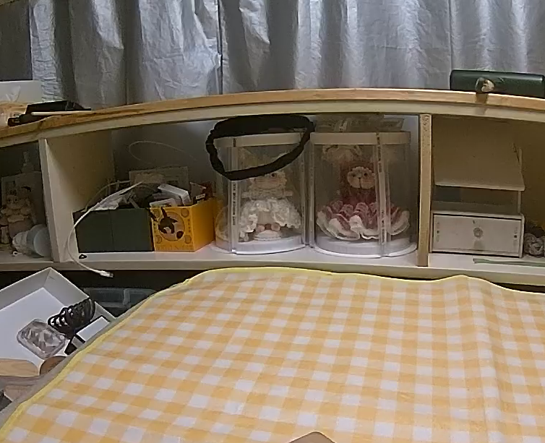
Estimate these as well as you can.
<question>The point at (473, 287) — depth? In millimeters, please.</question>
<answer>773mm.</answer>
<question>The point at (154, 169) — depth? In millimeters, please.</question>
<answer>1114mm.</answer>
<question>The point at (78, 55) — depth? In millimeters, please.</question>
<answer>1254mm.</answer>
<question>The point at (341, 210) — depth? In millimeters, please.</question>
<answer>955mm.</answer>
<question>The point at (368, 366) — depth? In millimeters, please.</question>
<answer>602mm.</answer>
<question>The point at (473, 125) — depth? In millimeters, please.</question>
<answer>936mm.</answer>
